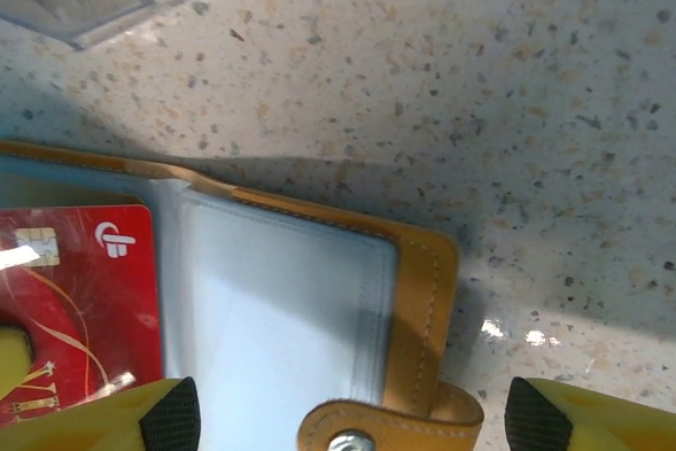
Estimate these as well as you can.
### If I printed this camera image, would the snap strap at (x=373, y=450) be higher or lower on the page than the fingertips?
lower

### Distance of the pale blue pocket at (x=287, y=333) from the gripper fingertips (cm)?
3.5

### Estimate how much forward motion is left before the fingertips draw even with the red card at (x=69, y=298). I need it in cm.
3.5

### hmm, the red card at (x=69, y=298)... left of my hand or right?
left

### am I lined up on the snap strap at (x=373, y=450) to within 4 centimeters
yes

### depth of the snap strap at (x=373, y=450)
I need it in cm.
10.1

